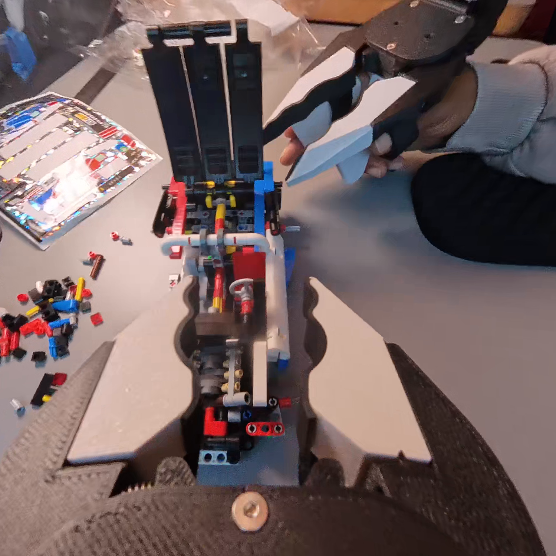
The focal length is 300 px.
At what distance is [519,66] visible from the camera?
27.6 centimetres

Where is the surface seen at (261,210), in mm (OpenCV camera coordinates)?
(-14, -48, 224)

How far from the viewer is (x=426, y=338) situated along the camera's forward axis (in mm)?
242

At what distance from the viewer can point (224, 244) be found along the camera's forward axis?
19.7 centimetres

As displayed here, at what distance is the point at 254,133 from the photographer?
0.203 meters

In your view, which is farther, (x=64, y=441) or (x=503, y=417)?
(x=503, y=417)

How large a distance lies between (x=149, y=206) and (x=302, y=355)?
0.717 ft

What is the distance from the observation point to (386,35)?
0.242 meters

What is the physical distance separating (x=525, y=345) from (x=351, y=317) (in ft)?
0.704

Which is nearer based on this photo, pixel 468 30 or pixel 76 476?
pixel 76 476

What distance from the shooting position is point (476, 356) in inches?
9.28

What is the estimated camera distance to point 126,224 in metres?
0.294

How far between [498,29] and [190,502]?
2.208 ft

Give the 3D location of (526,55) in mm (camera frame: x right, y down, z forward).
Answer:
(203, -181, 289)

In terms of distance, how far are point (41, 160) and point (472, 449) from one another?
0.419 m

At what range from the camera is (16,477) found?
0.050 metres

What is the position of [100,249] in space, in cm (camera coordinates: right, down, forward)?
(-17.3, -2.6, 27.7)

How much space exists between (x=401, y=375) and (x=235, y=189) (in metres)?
0.183

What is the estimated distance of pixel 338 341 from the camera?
0.094 metres

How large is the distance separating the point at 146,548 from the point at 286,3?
577 millimetres
